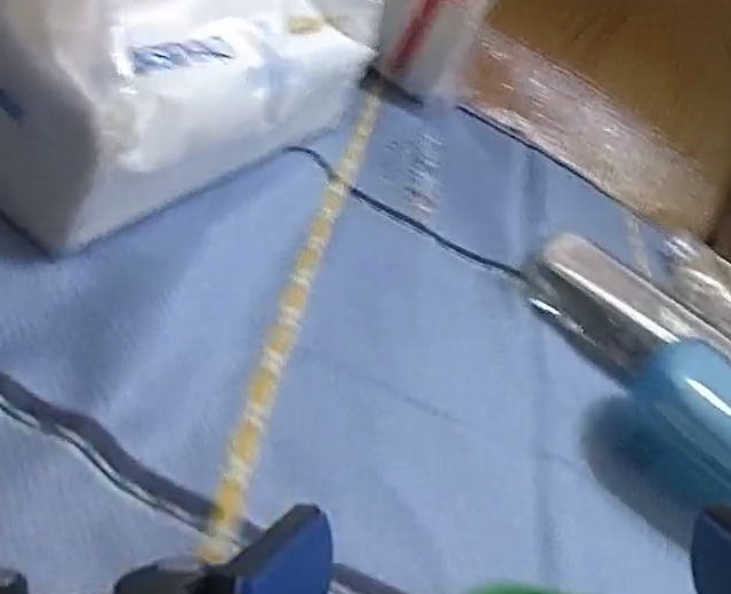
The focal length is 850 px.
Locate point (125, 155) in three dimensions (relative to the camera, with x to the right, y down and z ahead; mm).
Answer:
(-54, -31, 183)

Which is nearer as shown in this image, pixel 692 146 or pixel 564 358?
pixel 564 358

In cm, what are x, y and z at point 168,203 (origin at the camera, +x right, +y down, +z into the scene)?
(-5.5, -2.6, 23.2)

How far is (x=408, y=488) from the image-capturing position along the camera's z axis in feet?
0.653

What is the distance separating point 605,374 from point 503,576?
4.73 inches

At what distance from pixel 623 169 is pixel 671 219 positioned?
0.144 feet

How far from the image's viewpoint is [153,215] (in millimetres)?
225

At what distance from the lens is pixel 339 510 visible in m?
0.183

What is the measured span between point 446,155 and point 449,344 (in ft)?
0.466

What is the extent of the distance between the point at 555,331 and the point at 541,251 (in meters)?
0.049

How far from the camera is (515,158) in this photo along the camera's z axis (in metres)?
0.420

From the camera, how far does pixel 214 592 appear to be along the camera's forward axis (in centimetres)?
10.3

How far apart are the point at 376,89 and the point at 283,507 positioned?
0.260 m

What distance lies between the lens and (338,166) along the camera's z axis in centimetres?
30.7

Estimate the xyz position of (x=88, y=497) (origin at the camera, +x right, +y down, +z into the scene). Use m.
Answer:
(-0.053, 0.037, 0.152)

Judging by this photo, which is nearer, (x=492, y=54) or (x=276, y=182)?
(x=276, y=182)

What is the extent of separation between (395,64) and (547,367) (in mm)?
185

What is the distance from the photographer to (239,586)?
105 millimetres

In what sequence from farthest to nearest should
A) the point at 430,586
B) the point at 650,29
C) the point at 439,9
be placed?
the point at 650,29
the point at 439,9
the point at 430,586

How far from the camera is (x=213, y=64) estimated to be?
0.212 metres

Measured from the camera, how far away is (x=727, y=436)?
0.769 ft

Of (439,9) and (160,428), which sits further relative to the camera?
(439,9)

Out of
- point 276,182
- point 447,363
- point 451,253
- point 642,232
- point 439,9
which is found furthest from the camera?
point 642,232
